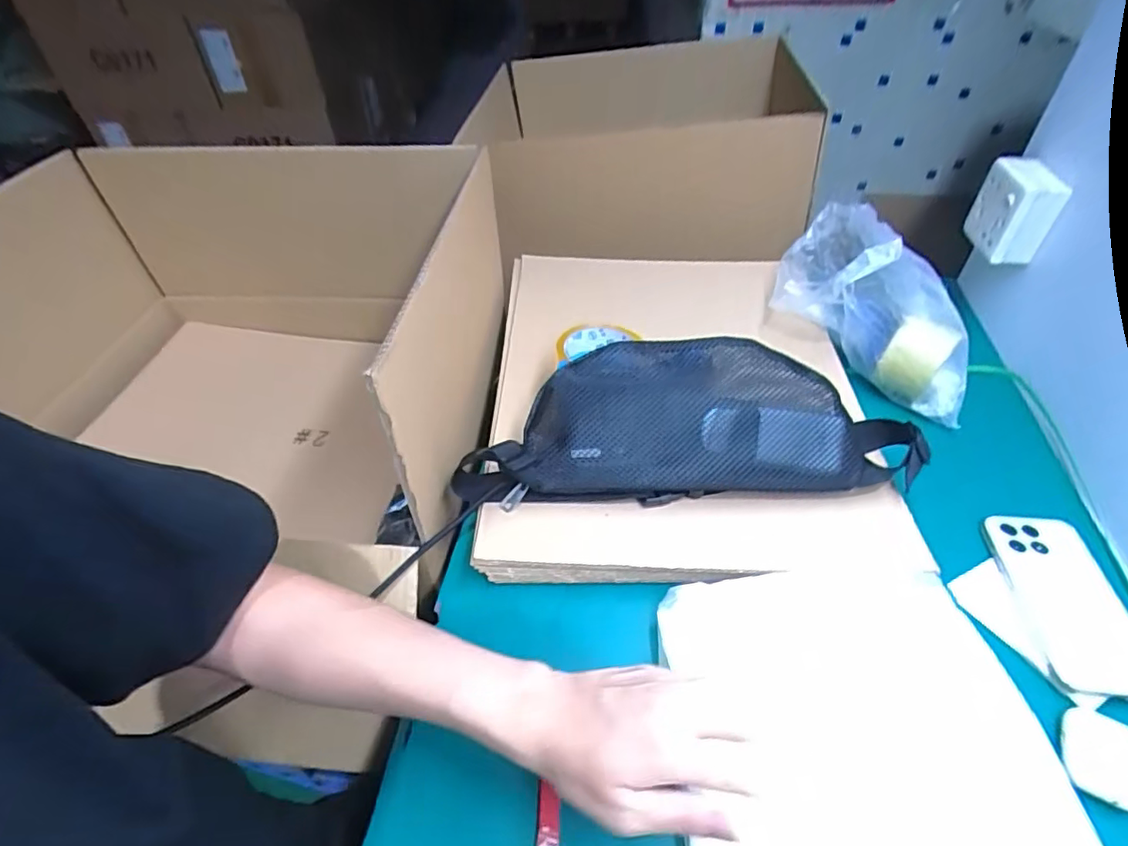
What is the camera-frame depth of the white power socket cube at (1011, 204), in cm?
67.1
